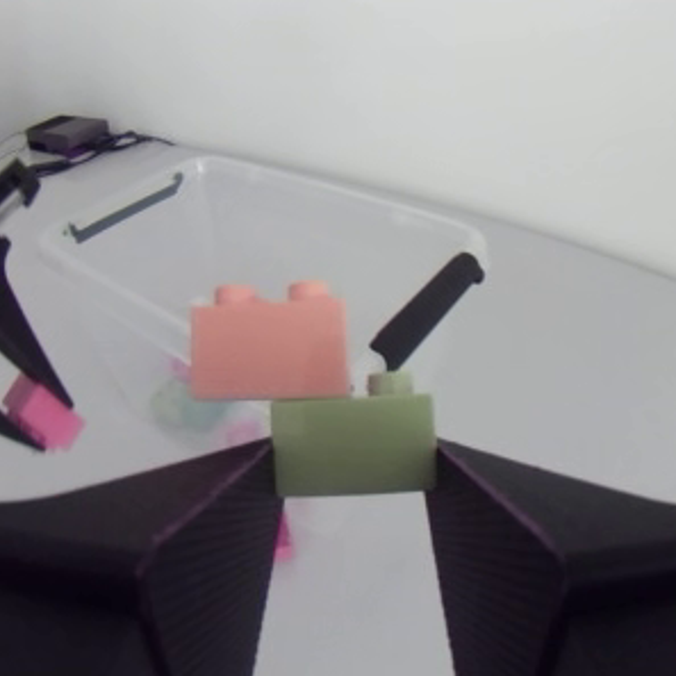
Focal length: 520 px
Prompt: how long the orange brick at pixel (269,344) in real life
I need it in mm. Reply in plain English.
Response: The longest visible dimension of the orange brick at pixel (269,344) is 32mm.

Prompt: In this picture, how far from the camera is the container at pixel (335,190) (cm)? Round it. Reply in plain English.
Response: In camera coordinates, the container at pixel (335,190) has a depth of 38cm.

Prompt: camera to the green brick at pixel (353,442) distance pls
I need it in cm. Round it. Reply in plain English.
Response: From where the picture was taken, the green brick at pixel (353,442) is about 10cm away.

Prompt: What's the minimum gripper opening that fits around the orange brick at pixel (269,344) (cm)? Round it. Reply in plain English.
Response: The physical width of the orange brick at pixel (269,344) comes out to 2cm.

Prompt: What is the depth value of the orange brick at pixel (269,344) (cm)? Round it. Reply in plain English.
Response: Along the camera's viewing axis, the orange brick at pixel (269,344) is 10cm out.

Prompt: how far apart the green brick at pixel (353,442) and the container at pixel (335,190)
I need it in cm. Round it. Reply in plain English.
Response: Measured point to point, the green brick at pixel (353,442) and the container at pixel (335,190) are 31cm apart.

